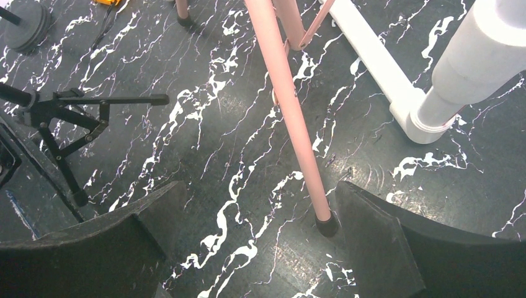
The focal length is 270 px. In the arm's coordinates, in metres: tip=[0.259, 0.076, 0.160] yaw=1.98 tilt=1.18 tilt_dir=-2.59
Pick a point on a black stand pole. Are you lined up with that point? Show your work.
Black stand pole: at (41, 110)
Where the gripper would land if lowered straight down: (304, 206)
Gap right in the image ≈ -0.233 m
Gap up in the image ≈ 0.090 m
Image right, in the arm's axes = (cos(yaw), sin(yaw)) = (cos(1.98), sin(1.98)) = (-0.398, 0.917)
Image up, in the arm's axes = (-sin(yaw), cos(yaw)) = (-0.917, -0.398)
Move = gap right · image right + gap up · image up = -0.233 · (-0.398, 0.917) + 0.090 · (-0.917, -0.398) = (0.010, -0.249) m
New position = tip + move = (0.259, 0.076) + (0.010, -0.249) = (0.269, -0.173) m
Length of the move = √(0.010² + (-0.249)²) = 0.249 m
Lined up (within 0.02 m)? 0.249 ≥ 0.02, so no
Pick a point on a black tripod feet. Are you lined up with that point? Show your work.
Black tripod feet: at (327, 226)
Where the gripper would land if lowered straight down: (304, 206)
Gap right in the image ≈ 0.023 m
Gap up in the image ≈ -0.022 m
Image right, in the arm's axes = (cos(yaw), sin(yaw)) = (cos(1.98), sin(1.98)) = (-0.398, 0.917)
Image up, in the arm's axes = (-sin(yaw), cos(yaw)) = (-0.917, -0.398)
Move = gap right · image right + gap up · image up = 0.023 · (-0.398, 0.917) + (-0.022) · (-0.917, -0.398) = (0.011, 0.030) m
New position = tip + move = (0.259, 0.076) + (0.011, 0.030) = (0.270, 0.106) m
Length of the move = √(0.011² + 0.030²) = 0.032 m
Lined up (within 0.02 m)? 0.032 ≥ 0.02, so no
